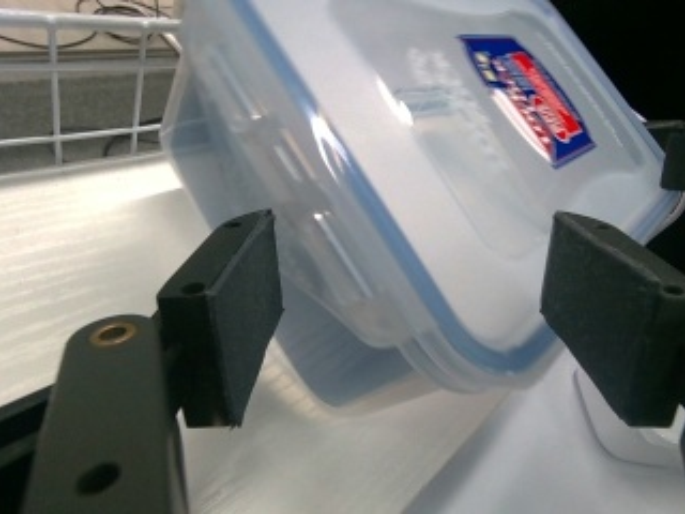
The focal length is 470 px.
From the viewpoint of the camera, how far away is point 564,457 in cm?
41.1

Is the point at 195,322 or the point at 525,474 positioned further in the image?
the point at 525,474

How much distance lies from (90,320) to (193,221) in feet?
0.418

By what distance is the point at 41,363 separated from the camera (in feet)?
1.019

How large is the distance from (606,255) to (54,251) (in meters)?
0.385

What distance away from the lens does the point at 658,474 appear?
0.437m

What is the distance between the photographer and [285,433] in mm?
322

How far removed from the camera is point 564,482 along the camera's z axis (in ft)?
1.289

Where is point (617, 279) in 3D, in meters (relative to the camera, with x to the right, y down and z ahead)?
(0.053, 0.004, 0.085)

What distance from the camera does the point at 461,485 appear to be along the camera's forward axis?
1.177 ft

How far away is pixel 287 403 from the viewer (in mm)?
336

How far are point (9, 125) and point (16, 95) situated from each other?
5.07 inches

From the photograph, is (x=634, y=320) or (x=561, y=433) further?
(x=561, y=433)

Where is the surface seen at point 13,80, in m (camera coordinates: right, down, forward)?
(-0.895, -0.484, 1.342)

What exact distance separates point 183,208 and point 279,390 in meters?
0.199

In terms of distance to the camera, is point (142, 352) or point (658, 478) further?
point (658, 478)

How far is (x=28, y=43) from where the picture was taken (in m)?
1.461

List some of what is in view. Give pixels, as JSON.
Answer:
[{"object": "wire rail", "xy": [56, 86]}, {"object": "red-and-blue label", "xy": [525, 97]}]
